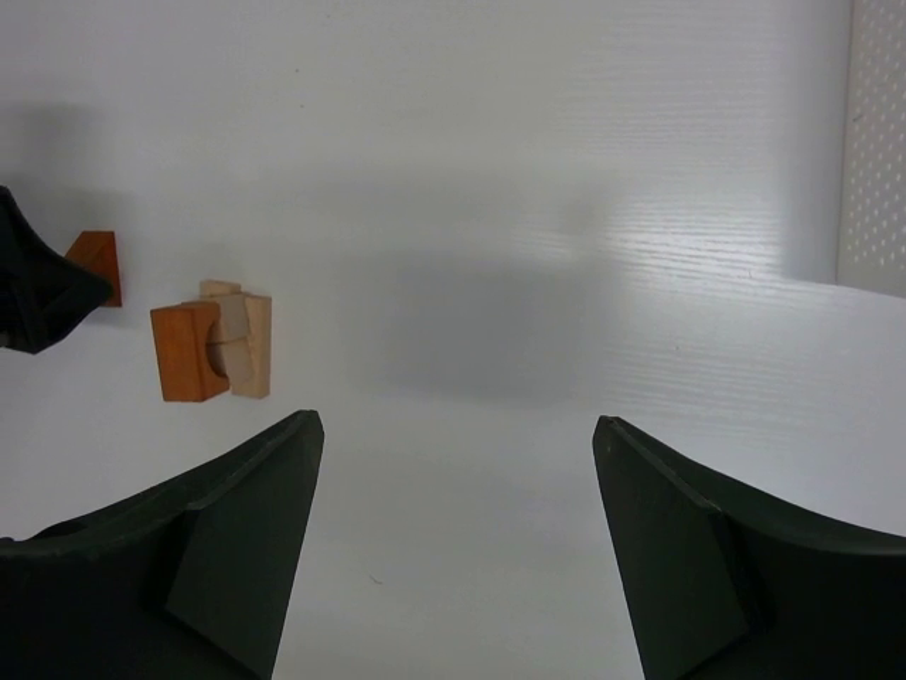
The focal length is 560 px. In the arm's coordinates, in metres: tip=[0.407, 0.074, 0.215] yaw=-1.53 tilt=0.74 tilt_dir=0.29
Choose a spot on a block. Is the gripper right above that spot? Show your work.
Block: at (180, 326)
Going straight down, the gripper lands at: (531, 330)
Offset right in the image ≈ -0.208 m
Offset up in the image ≈ 0.005 m
Image right, in the arm's axes = (cos(yaw), sin(yaw)) = (cos(-1.53), sin(-1.53)) = (0.041, -0.999)
Image up, in the arm's axes = (-sin(yaw), cos(yaw)) = (0.999, 0.041)
Move = offset right × image right + offset up × image up = -0.208 × (0.041, -0.999) + 0.005 × (0.999, 0.041) = (-0.004, 0.208) m
Goal = tip + move = (0.407, 0.074) + (-0.004, 0.208) = (0.403, 0.282) m
Distance to move = √((-0.004)² + 0.208²) = 0.208 m
Lined up (within 0.02 m)? 0.208 ≥ 0.02, so no
